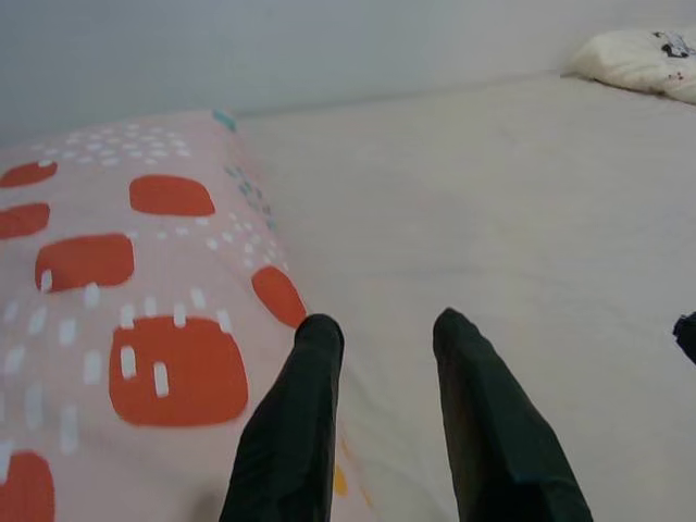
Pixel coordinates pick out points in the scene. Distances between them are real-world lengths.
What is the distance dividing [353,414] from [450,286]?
174mm

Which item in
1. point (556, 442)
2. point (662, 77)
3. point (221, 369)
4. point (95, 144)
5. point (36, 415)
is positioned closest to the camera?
point (556, 442)

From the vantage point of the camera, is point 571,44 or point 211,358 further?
point 571,44

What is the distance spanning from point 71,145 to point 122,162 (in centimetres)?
6.9

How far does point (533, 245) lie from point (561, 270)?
4.8cm

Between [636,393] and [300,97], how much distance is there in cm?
74.7

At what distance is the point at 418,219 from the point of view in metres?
0.55

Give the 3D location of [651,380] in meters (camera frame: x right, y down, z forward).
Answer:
(0.236, 0.095, 0.352)

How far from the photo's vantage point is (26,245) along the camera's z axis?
26.4 cm

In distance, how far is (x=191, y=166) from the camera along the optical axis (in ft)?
1.24

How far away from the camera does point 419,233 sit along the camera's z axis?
524 millimetres

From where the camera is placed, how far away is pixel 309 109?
0.87 m

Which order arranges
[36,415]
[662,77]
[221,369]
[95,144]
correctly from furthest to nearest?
[662,77] → [95,144] → [221,369] → [36,415]

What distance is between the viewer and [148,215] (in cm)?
30.2

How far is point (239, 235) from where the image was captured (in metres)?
0.33

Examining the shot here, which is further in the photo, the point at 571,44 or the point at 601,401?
the point at 571,44

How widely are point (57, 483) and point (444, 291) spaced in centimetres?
34.7

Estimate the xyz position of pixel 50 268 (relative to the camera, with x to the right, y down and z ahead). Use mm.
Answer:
(-171, 4, 248)

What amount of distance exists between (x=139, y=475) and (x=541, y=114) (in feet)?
2.84

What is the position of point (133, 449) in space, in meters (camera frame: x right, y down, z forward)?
(-0.091, 0.078, 0.181)

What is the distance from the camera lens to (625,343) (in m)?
0.39

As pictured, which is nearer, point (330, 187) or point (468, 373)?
point (468, 373)

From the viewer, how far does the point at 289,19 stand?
0.81 m
